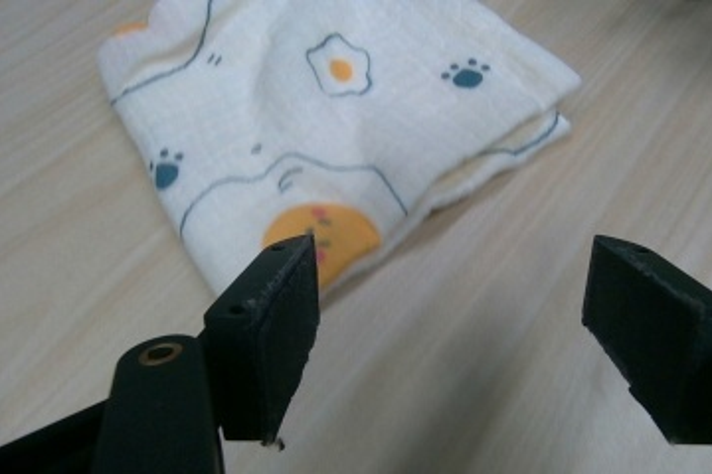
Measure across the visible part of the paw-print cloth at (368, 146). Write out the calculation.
Physical size: about 15.0 cm
Edge pixels: (139, 146), (538, 146)
Size in pixels = 538 - 139 = 399 px
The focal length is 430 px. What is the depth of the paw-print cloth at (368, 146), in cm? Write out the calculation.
Distance from the camera = focal length * physical size / size in pixels = 430 * 15.0 / 399 = 16.2 cm
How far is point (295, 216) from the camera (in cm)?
14.3
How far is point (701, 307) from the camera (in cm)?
6.8
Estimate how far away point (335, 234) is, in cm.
13.9
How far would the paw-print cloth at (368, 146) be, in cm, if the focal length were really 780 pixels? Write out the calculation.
Distance from the camera = focal length * physical size / size in pixels = 780 * 15.0 / 399 = 29.3 cm
